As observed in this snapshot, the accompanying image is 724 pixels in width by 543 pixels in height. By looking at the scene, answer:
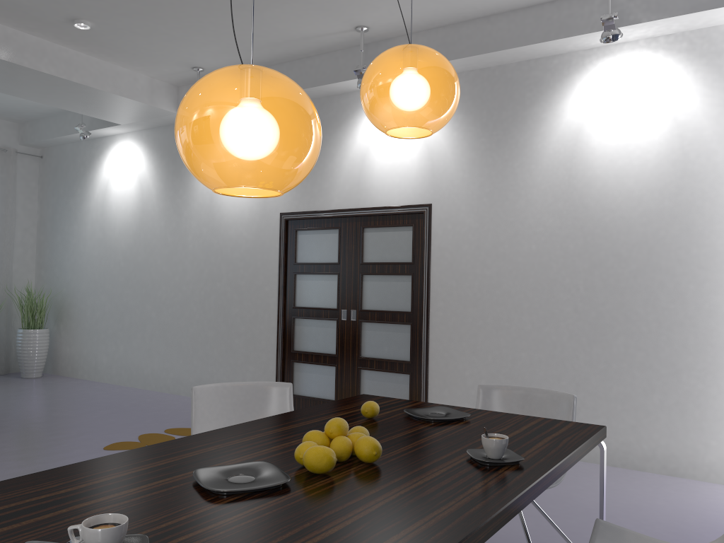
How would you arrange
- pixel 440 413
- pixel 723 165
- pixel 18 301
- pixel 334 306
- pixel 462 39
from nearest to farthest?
pixel 440 413 < pixel 723 165 < pixel 462 39 < pixel 334 306 < pixel 18 301

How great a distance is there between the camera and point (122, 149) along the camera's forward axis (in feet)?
26.3

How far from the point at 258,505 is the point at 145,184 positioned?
6.94 m

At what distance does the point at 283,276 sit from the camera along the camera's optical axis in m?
6.49

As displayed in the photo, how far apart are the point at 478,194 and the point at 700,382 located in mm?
2209

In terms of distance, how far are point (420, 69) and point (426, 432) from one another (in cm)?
126

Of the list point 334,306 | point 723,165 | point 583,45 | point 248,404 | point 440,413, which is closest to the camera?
point 440,413

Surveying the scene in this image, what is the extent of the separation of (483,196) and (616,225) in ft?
3.64

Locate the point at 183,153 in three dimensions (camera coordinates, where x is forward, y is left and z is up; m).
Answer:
(1.47, 0.42, 0.28)

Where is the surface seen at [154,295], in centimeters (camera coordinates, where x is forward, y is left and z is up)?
(759, 251, -30)

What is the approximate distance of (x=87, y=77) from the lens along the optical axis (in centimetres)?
609

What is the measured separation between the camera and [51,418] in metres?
5.90

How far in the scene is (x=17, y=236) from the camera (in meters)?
8.81

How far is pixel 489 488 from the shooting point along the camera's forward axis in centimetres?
164

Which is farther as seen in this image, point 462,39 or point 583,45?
point 462,39

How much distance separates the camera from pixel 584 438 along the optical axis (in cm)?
221

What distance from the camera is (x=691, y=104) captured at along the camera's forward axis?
177 inches

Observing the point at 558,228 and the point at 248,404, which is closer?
the point at 248,404

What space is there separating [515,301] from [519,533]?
2.17 m

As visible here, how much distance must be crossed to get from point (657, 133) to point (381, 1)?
229 centimetres

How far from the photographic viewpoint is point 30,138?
866cm

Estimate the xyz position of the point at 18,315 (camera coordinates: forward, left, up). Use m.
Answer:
(8.83, 4.84, -0.62)

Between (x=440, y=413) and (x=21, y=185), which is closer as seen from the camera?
(x=440, y=413)
